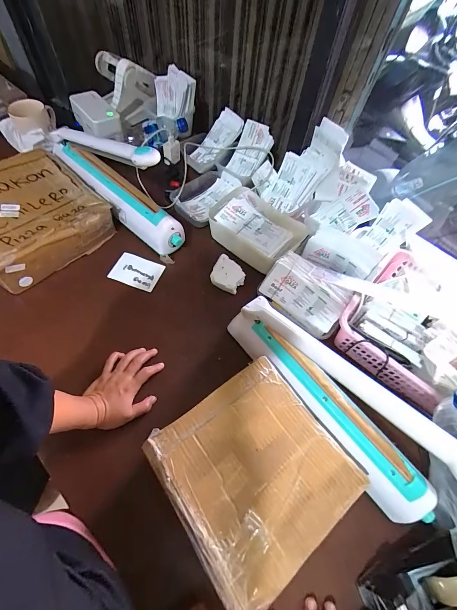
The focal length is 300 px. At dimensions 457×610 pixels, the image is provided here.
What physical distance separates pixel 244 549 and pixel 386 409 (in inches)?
9.69

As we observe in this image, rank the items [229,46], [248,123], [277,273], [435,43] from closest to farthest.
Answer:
[277,273] → [248,123] → [229,46] → [435,43]

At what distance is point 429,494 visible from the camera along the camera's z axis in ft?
1.351

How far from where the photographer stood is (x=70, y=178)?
669 millimetres

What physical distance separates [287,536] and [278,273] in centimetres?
41.2

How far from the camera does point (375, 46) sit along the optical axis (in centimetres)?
57.4

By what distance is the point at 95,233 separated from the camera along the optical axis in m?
0.645

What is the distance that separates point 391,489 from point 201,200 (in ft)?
2.271

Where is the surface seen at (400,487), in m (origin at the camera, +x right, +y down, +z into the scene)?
(0.244, 0.257, 0.422)

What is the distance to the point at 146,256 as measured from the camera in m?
0.684

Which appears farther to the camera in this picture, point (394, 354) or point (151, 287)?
point (151, 287)

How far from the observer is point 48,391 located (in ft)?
1.088

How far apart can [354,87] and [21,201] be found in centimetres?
73.0

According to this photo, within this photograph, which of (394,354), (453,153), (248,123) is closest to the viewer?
(394,354)

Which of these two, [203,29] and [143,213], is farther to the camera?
[203,29]

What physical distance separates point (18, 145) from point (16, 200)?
0.802 ft

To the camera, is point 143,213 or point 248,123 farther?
point 248,123

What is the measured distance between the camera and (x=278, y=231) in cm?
65.8

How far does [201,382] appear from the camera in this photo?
1.904 feet

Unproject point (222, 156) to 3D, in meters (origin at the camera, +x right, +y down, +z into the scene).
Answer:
(-0.016, -0.389, 0.786)

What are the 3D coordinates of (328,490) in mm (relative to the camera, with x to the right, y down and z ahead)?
(137, 255, 411)

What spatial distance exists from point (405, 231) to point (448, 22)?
4.496ft

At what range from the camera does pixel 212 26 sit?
0.769 m
